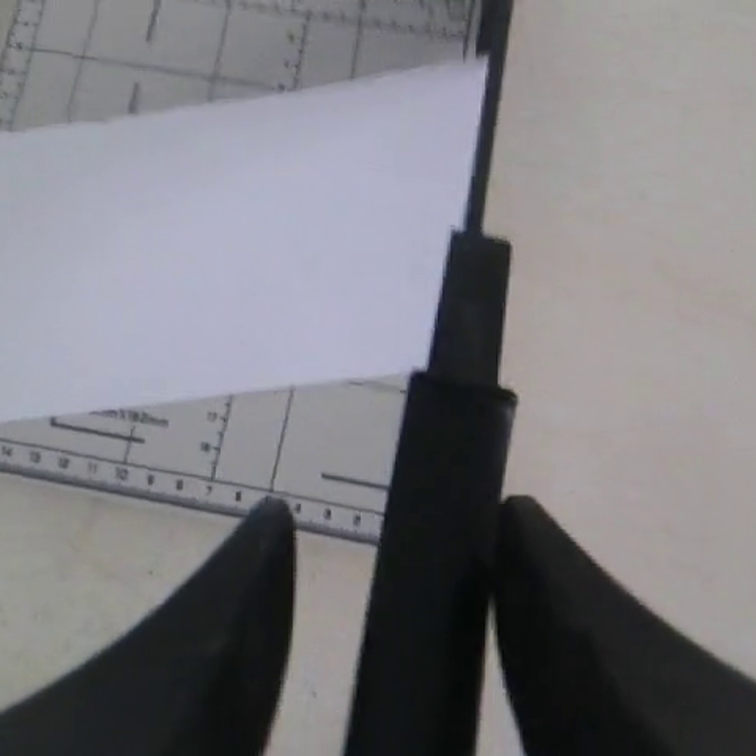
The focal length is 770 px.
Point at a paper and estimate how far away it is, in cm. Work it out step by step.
Location: (230, 248)
Edge pixels: (201, 107), (236, 391)
Size in the image = sqrt((236 - 201)^2 + (391 - 107)^2) = 286 px
Real size: about 10.5 cm
Depth = focal length * real size / size in the image = 770 * 10.5 / 286 = 28.3 cm
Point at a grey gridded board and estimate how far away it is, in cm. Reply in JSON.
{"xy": [82, 59], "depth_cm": 28.7}
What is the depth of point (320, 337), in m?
0.263
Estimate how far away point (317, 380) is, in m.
0.261
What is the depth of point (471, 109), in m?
0.276
